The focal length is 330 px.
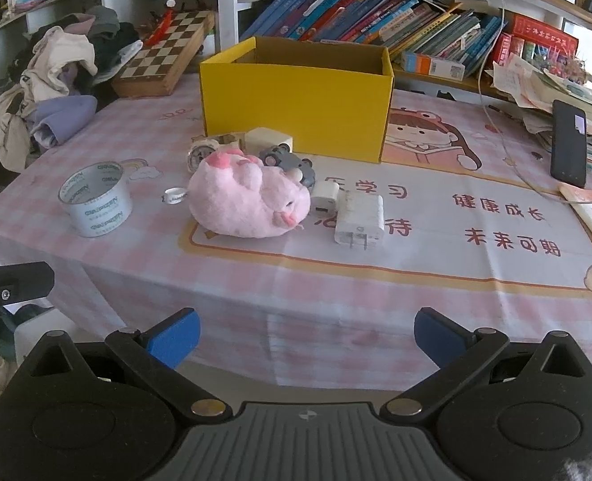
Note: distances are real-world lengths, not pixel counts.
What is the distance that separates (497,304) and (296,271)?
7.17 inches

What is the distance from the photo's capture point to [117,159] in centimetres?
41.8

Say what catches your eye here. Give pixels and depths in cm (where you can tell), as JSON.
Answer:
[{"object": "grey toy", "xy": [288, 160]}, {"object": "open yellow box", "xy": [295, 109], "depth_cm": 38.0}, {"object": "pink plush pig", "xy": [248, 198], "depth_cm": 26.7}, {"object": "small white cube adapter", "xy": [324, 196], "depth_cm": 31.8}, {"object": "white charger", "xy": [359, 218], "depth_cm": 29.4}, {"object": "black phone", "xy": [569, 149], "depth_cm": 41.0}]

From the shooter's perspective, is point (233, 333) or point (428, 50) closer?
point (233, 333)

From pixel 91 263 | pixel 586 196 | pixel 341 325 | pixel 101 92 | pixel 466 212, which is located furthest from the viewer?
pixel 101 92

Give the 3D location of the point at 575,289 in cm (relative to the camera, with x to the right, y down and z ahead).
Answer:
(29.7, 5.6, 26.0)

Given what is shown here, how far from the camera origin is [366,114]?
36.6cm

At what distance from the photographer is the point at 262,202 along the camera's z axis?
27.3 cm

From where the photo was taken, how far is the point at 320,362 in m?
0.29

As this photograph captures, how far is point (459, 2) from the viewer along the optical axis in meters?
0.58

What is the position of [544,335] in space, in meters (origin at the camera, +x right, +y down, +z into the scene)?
(0.220, 0.086, 0.227)

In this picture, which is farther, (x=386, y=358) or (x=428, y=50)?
(x=428, y=50)

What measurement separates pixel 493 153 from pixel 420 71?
29.7cm

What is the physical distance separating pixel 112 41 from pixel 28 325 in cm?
78.6

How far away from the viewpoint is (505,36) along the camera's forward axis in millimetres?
569

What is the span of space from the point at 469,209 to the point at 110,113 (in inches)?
25.02

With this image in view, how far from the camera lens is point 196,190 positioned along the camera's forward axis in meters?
0.26

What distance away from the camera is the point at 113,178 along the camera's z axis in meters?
0.34
